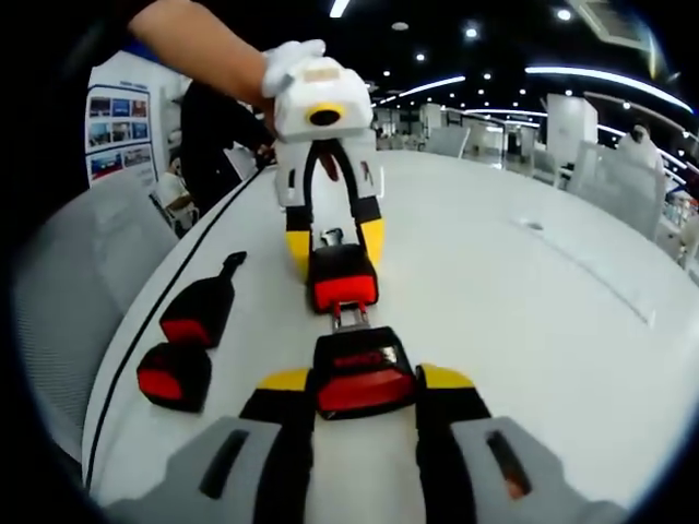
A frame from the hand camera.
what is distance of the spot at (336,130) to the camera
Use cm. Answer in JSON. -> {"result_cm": 13.2}
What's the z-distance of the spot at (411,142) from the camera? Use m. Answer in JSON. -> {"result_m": 4.746}
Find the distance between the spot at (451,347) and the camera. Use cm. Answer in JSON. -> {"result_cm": 13.6}
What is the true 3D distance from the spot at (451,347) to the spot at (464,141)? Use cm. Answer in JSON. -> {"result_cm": 142.9}
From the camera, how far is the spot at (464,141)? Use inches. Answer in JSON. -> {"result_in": 45.0}
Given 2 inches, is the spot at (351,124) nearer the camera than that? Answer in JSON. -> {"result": false}
